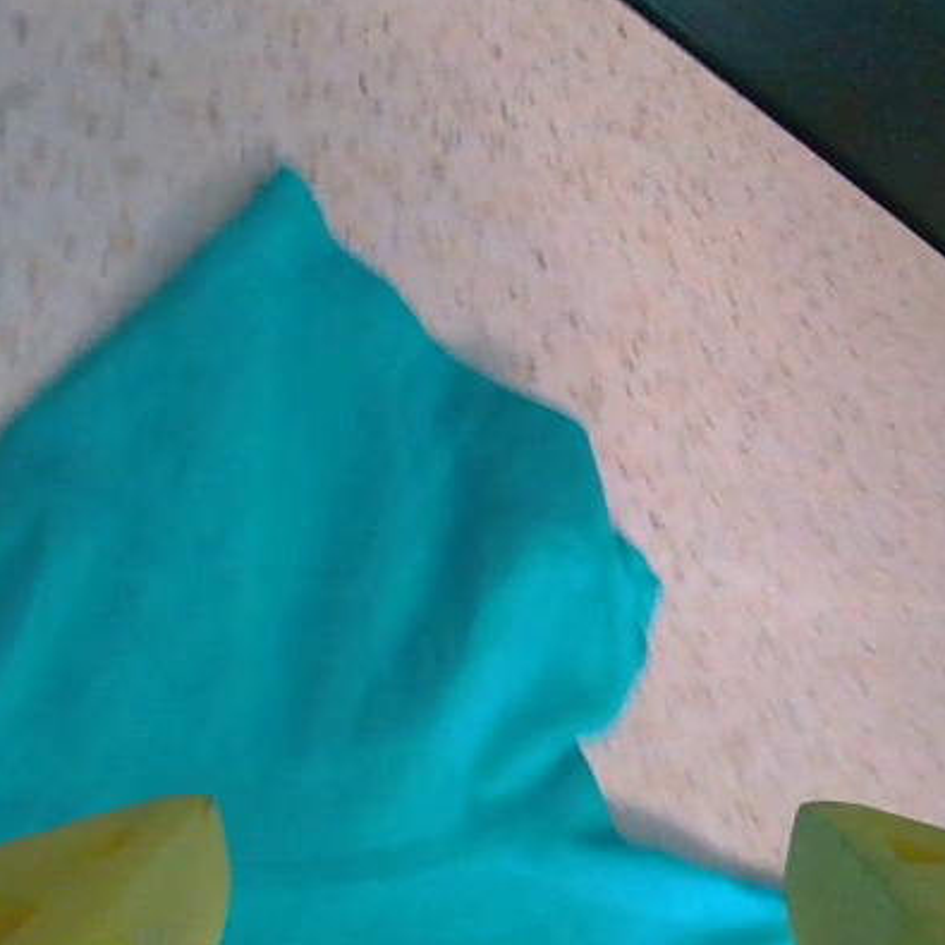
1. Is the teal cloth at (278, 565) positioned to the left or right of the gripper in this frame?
left
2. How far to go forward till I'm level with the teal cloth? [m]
0.099
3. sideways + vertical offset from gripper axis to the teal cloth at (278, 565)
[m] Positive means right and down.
(-0.048, 0.026)
